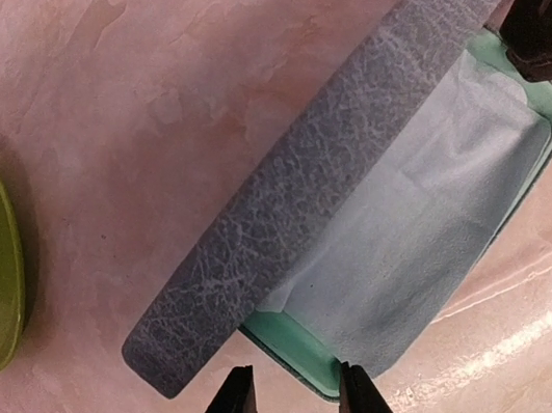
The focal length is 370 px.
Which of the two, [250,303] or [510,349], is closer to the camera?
[250,303]

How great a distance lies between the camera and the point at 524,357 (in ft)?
0.433

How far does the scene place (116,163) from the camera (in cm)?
16.9

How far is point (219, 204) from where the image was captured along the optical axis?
159 mm

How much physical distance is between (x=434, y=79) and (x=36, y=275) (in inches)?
8.52

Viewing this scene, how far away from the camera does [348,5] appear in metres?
0.148

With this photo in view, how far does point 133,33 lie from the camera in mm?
168

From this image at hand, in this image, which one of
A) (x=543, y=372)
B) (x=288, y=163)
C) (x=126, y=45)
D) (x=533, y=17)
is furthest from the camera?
(x=126, y=45)

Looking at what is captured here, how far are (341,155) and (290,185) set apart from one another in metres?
0.011

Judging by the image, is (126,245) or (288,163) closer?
(288,163)

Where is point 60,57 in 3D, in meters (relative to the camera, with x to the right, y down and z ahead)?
(-0.127, -0.086, 0.178)

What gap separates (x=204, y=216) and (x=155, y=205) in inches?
0.99

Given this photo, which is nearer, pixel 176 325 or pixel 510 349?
pixel 176 325

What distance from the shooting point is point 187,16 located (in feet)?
0.534

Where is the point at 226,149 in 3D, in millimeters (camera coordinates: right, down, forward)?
(-22, -25, 158)

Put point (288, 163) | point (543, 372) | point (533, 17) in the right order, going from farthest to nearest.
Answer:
1. point (543, 372)
2. point (533, 17)
3. point (288, 163)

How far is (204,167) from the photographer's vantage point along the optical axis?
6.31 inches

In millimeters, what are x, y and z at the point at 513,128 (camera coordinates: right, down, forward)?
(99, -33, 129)

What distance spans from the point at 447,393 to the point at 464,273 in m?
0.059

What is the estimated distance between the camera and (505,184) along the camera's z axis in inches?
5.07

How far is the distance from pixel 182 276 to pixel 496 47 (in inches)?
5.76

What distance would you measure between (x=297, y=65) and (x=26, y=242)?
180 mm

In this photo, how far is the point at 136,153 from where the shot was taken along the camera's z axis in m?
0.167
